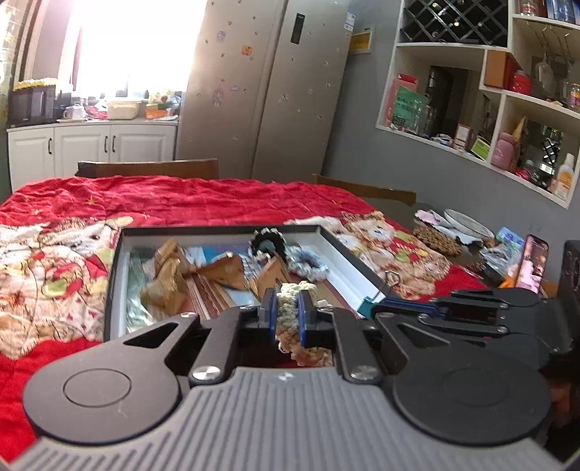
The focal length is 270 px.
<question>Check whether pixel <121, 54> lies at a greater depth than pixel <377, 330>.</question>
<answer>yes</answer>
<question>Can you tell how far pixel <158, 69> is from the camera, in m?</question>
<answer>1.67</answer>
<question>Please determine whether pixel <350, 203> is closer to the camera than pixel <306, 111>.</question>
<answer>yes</answer>
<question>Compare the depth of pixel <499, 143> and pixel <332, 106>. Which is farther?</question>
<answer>pixel <332, 106></answer>
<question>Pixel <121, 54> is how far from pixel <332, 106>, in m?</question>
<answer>1.71</answer>
